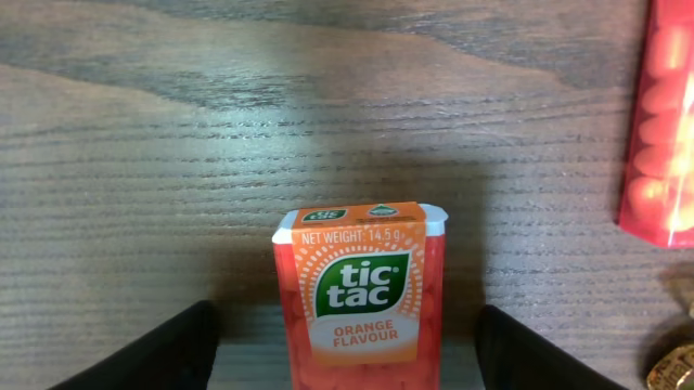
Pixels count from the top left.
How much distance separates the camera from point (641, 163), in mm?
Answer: Point (641, 163) sits about 82 mm away.
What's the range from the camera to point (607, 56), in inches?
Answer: Around 3.1 in.
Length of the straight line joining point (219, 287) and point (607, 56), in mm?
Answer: They're about 111 mm apart.
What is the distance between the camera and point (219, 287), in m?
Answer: Somewhere near 0.095 m.
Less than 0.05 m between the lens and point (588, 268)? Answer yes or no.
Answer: no
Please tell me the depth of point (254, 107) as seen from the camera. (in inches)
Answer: 3.3 in from the camera.
